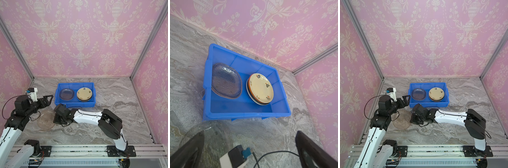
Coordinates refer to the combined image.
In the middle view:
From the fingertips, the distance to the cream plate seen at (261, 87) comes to 40.2 centimetres.
